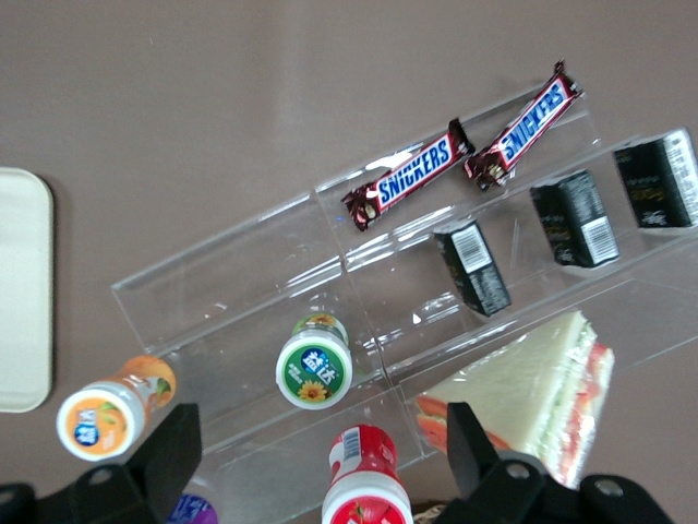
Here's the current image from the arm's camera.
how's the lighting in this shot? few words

fairly even, some glare on clear plastic

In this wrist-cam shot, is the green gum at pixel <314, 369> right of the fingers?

no

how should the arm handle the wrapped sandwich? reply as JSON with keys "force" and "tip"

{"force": "low", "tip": "grip gently so the bread and filling don't get squashed"}

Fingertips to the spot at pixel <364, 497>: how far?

129 mm

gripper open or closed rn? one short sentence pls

The gripper is open.

